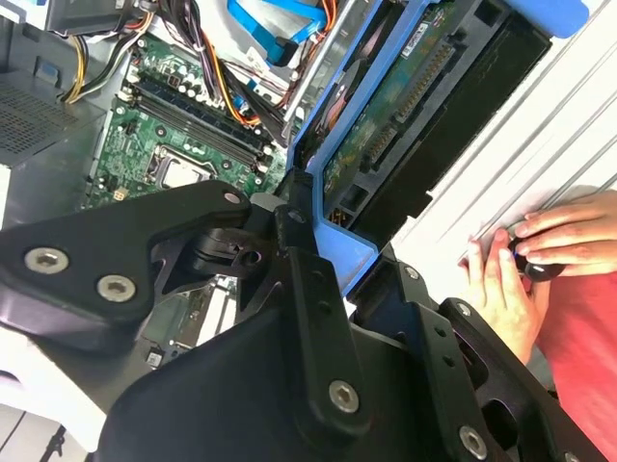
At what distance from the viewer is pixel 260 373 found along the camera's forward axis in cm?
7.1

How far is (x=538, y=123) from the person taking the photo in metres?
0.410

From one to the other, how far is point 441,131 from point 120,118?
388 mm

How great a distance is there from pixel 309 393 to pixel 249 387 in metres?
0.012

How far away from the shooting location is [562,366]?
0.600 metres

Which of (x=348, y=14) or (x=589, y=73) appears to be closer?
(x=348, y=14)

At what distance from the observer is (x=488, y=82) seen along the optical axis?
0.091 m

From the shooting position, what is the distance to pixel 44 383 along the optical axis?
0.065 meters

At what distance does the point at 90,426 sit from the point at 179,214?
4.9cm

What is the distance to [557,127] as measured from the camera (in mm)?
411

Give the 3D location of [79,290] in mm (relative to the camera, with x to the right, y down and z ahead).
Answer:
(-39, 11, 65)

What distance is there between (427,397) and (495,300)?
1.538ft

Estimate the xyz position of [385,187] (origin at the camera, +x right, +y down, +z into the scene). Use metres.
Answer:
(0.024, -0.012, 0.116)

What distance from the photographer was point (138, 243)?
3.15 inches

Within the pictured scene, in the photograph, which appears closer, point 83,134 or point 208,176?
point 83,134

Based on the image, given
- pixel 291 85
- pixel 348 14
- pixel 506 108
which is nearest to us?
pixel 348 14

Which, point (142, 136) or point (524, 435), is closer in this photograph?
point (524, 435)

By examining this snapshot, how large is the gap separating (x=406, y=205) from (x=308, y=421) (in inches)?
2.91

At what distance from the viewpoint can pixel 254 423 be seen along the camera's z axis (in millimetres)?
63

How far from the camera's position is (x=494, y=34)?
8.8cm

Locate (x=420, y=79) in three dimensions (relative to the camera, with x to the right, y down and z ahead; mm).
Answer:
(30, -39, 99)

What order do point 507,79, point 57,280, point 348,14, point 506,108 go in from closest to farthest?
point 57,280
point 507,79
point 348,14
point 506,108
